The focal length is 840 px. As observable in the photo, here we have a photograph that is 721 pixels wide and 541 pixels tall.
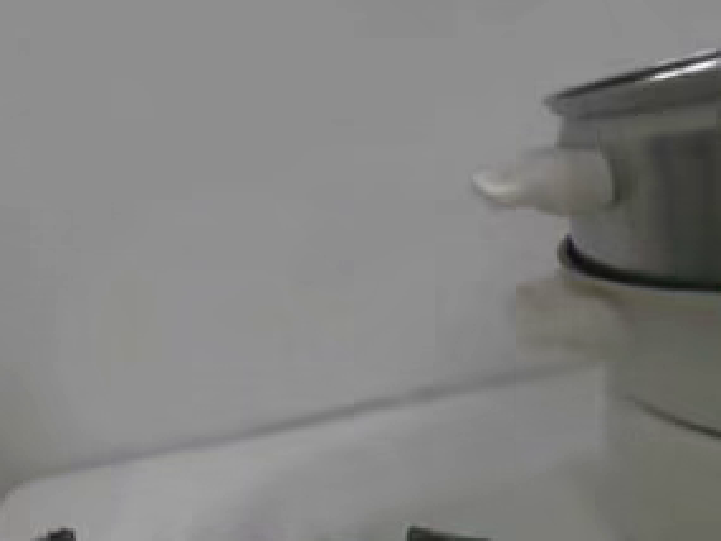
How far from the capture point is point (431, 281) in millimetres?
684

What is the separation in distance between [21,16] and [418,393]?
43.3 cm

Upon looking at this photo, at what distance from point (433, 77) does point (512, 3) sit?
73 mm

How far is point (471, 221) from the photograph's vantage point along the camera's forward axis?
67.9cm

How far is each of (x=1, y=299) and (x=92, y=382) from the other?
4.07 inches

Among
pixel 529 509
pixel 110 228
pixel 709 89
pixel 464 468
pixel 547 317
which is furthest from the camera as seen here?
pixel 110 228

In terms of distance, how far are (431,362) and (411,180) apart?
146mm

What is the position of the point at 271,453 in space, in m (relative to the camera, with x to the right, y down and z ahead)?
(-0.068, 0.141, 0.636)

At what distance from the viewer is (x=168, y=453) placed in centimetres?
67.6

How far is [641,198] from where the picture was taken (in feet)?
1.105

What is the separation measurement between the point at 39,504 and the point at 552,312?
17.16 inches

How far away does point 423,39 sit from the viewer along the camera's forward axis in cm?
65.7

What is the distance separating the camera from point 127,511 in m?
0.572

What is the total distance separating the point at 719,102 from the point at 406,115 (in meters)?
0.377

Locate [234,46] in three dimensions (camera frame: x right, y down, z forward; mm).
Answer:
(-98, -169, 645)

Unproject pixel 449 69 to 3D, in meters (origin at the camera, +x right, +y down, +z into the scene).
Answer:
(0.061, -0.147, 0.661)

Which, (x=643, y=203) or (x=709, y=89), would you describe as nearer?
(x=709, y=89)

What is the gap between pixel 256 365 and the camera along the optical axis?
68.2 cm

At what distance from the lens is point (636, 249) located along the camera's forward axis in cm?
34.6

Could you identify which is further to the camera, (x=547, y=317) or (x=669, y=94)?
(x=547, y=317)

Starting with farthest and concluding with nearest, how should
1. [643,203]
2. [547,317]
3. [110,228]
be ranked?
1. [110,228]
2. [547,317]
3. [643,203]

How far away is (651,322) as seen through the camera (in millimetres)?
340

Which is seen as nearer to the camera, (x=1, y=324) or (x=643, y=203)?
(x=643, y=203)
